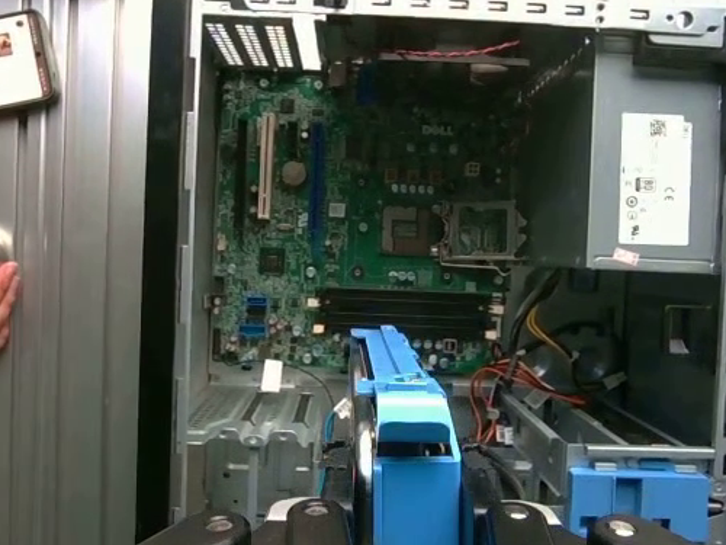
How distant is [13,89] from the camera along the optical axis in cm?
47.2

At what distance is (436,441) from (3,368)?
0.480 meters

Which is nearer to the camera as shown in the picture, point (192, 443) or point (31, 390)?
point (192, 443)

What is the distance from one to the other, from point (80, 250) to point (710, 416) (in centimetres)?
48.7

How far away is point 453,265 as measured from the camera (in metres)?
0.475

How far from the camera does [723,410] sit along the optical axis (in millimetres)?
340

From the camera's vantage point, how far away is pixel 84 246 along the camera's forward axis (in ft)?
1.604

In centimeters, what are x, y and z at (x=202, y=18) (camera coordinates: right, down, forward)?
(-9.5, -15.0, 33.4)

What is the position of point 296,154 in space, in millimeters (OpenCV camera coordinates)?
(-54, -97, 471)

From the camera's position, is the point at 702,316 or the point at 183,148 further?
the point at 702,316

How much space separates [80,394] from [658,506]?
44.6 cm

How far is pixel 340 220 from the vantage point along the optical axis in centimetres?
47.7

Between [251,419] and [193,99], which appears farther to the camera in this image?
[251,419]

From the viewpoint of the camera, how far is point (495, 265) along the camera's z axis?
18.79 inches

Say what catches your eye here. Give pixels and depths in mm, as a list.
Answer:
- blue carrier (408,467): 137 mm

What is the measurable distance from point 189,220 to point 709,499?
34.6 cm

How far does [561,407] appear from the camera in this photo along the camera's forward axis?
46.3 centimetres

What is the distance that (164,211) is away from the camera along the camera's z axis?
0.319 meters
